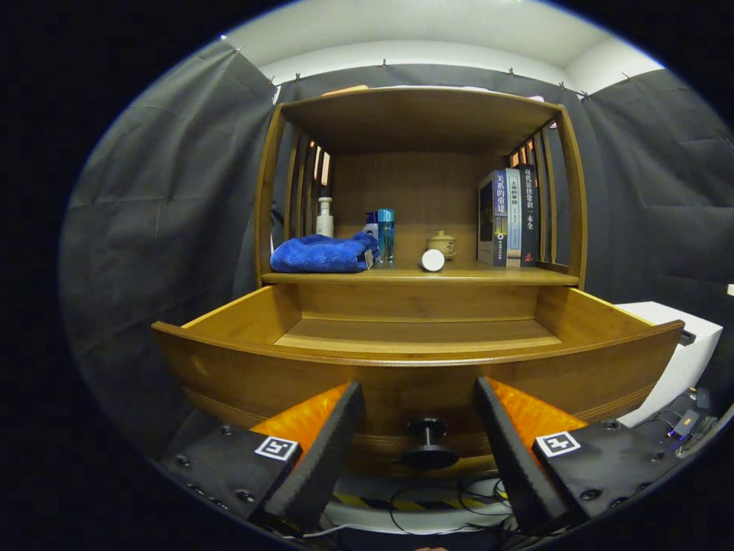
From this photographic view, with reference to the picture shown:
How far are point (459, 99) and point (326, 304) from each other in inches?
21.52

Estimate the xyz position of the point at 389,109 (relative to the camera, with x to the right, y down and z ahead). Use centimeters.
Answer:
(2.3, -40.2, 41.6)

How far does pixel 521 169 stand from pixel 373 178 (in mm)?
421

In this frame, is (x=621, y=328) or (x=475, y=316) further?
(x=475, y=316)

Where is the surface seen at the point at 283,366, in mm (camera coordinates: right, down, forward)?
(-58, 67, 148)

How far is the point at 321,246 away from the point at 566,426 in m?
0.423

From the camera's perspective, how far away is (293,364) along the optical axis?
14.7 cm

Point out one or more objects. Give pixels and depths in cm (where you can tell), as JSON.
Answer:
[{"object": "white box", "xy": [677, 359]}, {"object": "folded blue towel", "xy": [323, 254], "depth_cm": 40.8}, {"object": "white pump bottle", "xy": [325, 217], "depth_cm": 62.4}, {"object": "wooden drawer", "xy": [413, 359]}, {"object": "blue bottle", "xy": [385, 236], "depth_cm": 61.3}, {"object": "countertop", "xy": [459, 275], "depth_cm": 36.1}]

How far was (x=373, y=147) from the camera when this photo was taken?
0.643 metres

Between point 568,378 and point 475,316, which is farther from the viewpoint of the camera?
point 475,316

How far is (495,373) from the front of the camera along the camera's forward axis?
0.404ft

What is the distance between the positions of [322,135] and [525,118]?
0.487 meters

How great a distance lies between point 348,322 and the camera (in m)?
0.496

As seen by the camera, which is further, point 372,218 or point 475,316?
point 372,218

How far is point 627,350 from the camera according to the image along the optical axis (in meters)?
0.102

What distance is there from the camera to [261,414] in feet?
0.533

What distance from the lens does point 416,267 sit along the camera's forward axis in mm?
485

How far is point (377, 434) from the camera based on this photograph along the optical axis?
142 mm
